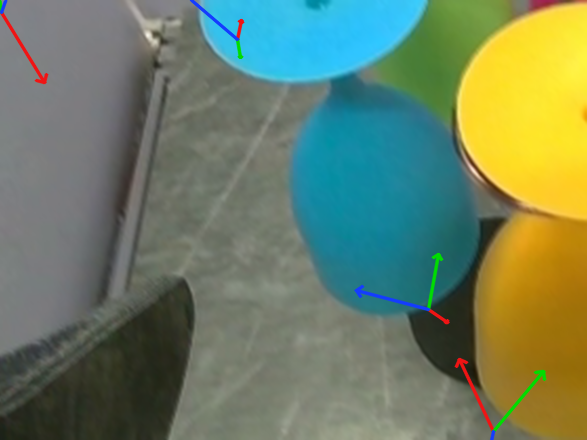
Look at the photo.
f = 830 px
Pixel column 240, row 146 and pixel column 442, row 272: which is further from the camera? Farther: pixel column 240, row 146
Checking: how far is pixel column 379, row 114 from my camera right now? It's about 0.311 m away.
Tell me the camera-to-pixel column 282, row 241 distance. The camera is 0.624 m from pixel column 282, row 241.
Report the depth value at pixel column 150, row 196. Maybe 0.678 m.
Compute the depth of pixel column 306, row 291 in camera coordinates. I'd say 0.596 m.
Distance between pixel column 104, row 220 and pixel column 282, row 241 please My estimate is 0.158 m.
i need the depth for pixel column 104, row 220 Maybe 0.691 m.
